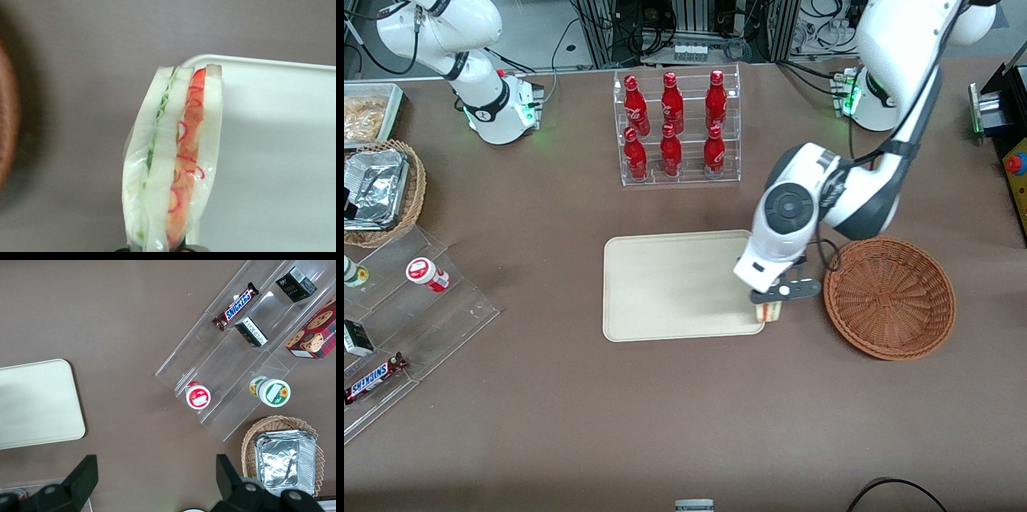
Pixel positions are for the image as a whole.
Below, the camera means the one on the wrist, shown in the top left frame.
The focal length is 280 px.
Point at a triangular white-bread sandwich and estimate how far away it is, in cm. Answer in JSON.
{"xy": [171, 175], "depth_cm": 14.0}
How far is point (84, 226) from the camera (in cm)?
32.6
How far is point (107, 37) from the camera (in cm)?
27.1
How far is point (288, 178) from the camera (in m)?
0.293
